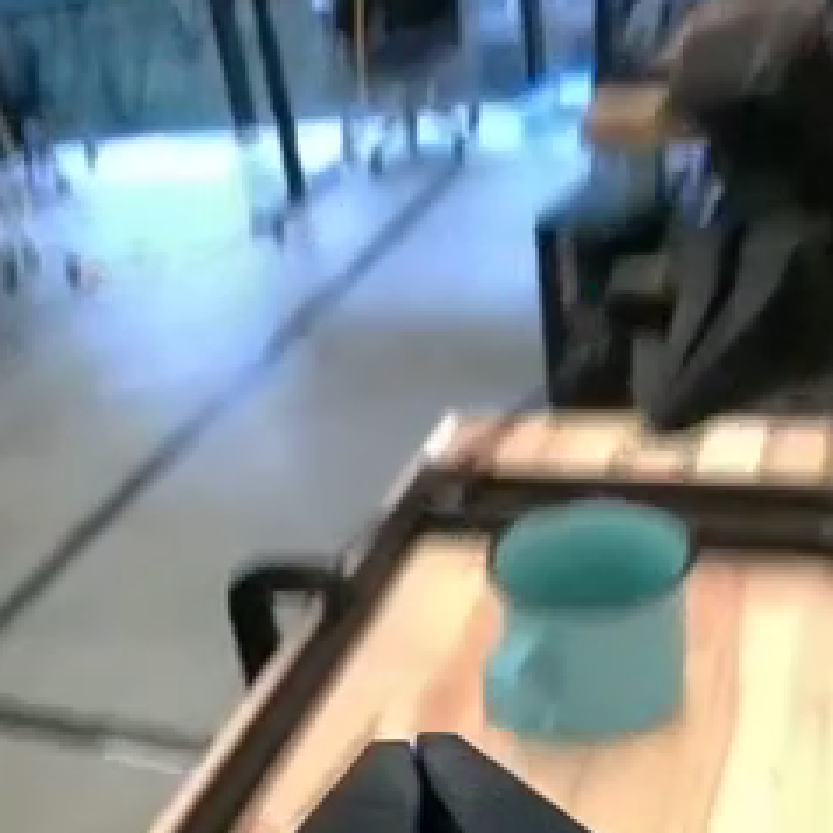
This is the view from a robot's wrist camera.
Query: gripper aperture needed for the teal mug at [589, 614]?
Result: 9.6 cm
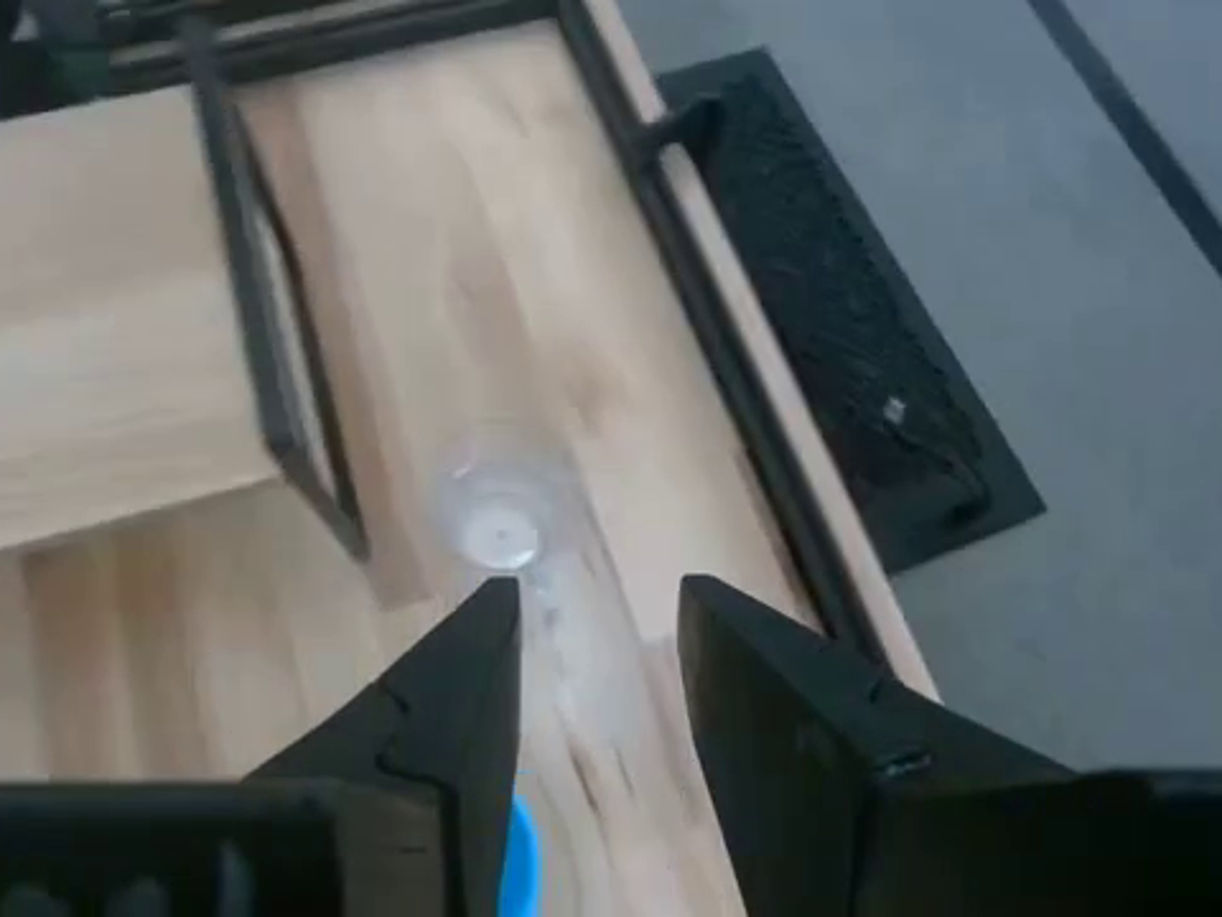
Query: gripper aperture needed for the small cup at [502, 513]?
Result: 7.9 cm
